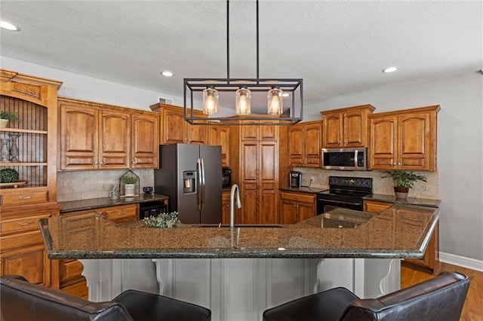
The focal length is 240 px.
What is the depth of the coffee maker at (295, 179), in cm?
489.8
